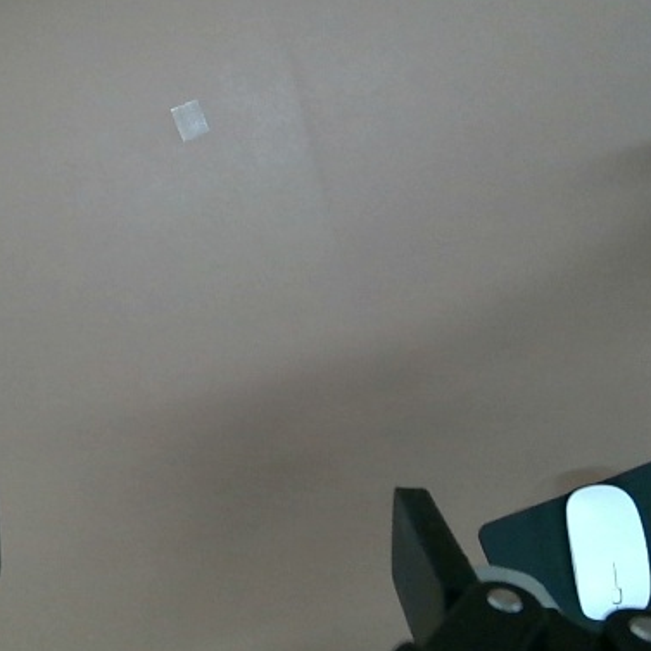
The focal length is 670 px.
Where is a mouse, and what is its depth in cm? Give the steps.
Position in the image: (606, 544)
Endpoints: (572, 556), (647, 544)
Apparent span = sqrt((647 - 572)^2 + (556 - 544)^2) = 76 px
True span: about 6.0 cm
Distance = focal length * true span / apparent span = 670 * 6.0 / 76 = 52.9 cm
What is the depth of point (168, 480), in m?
0.57
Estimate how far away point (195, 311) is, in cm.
56.8
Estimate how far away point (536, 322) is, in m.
0.55
